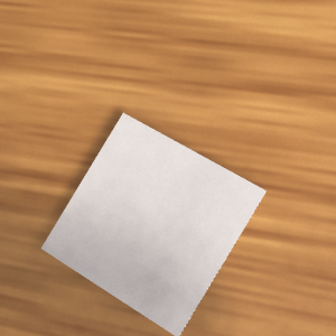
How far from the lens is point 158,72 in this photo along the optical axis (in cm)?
21.9

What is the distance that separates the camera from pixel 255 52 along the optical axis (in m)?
0.216

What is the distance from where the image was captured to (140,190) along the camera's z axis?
8.04 inches

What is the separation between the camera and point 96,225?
0.203 m
